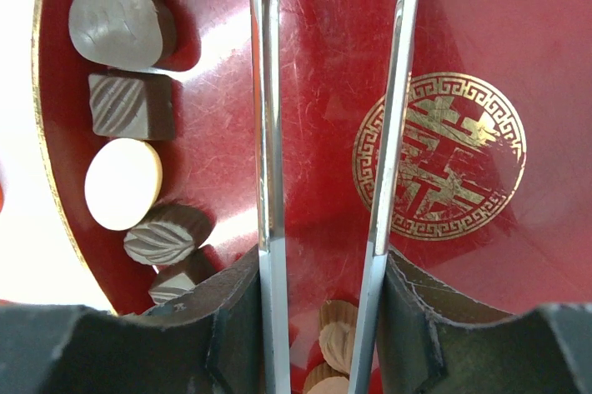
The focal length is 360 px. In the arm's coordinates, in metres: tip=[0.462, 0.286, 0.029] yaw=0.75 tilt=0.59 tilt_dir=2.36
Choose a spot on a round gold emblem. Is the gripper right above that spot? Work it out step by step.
Round gold emblem: at (462, 159)
Where the gripper would land: (323, 231)
Gap right in the picture ≈ 0.057 m
Gap up in the picture ≈ 0.032 m
Picture right, in the arm's axes = (cos(yaw), sin(yaw)) = (cos(0.75), sin(0.75)) = (0.732, 0.682)
Picture up, in the arm's axes = (-sin(yaw), cos(yaw)) = (-0.682, 0.732)
Move = gap right × picture right + gap up × picture up = 0.057 × (0.732, 0.682) + 0.032 × (-0.682, 0.732) = (0.020, 0.062) m
New position = tip + move = (0.462, 0.286) + (0.020, 0.062) = (0.482, 0.348) m
Length of the move = √(0.020² + 0.062²) = 0.065 m
Lined up (within 0.02 m)? 0.065 ≥ 0.02, so no
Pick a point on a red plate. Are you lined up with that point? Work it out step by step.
Red plate: at (538, 207)
Where the gripper would land: (323, 231)
Gap right in the picture ≈ 0.090 m
Gap up in the picture ≈ 0.012 m
Picture right, in the arm's axes = (cos(yaw), sin(yaw)) = (cos(0.75), sin(0.75)) = (0.732, 0.682)
Picture up, in the arm's axes = (-sin(yaw), cos(yaw)) = (-0.682, 0.732)
Move = gap right × picture right + gap up × picture up = 0.090 × (0.732, 0.682) + 0.012 × (-0.682, 0.732) = (0.058, 0.070) m
New position = tip + move = (0.462, 0.286) + (0.058, 0.070) = (0.520, 0.356) m
Length of the move = √(0.058² + 0.070²) = 0.091 m
Lined up (within 0.02 m)? 0.091 ≥ 0.02, so no
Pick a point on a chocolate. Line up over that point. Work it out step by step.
Chocolate: at (121, 28)
Where the gripper would land: (323, 231)
Gap right in the picture ≈ -0.068 m
Gap up in the picture ≈ 0.080 m
Picture right, in the arm's axes = (cos(yaw), sin(yaw)) = (cos(0.75), sin(0.75)) = (0.732, 0.682)
Picture up, in the arm's axes = (-sin(yaw), cos(yaw)) = (-0.682, 0.732)
Move = gap right × picture right + gap up × picture up = -0.068 × (0.732, 0.682) + 0.080 × (-0.682, 0.732) = (-0.104, 0.012) m
New position = tip + move = (0.462, 0.286) + (-0.104, 0.012) = (0.358, 0.298) m
Length of the move = √((-0.104)² + 0.012²) = 0.105 m
Already lined up (within 0.02 m)? 0.105 ≥ 0.02, so no
